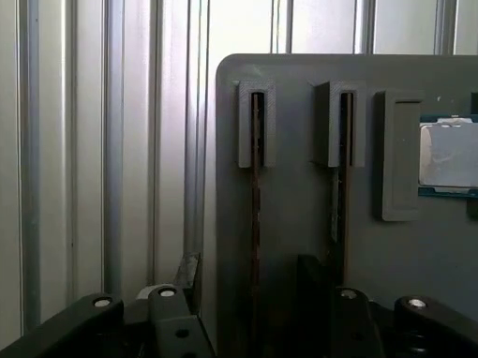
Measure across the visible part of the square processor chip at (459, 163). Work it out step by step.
Physical size: about 3.6 cm
Edges: (459, 196), (461, 115)
Size in pixels = sqrt((461 - 459)^2 + (196 - 115)^2) = 81 px
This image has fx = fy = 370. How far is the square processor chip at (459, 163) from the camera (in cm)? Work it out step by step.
Distance = focal length * physical size / size in pixels = 370 * 3.6 / 81 = 16.4 cm
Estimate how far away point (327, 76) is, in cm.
16.8
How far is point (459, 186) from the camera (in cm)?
16.4
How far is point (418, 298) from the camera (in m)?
0.105
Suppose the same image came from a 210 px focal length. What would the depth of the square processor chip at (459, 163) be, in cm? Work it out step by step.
Distance = focal length * physical size / size in pixels = 210 * 3.6 / 81 = 9.3 cm
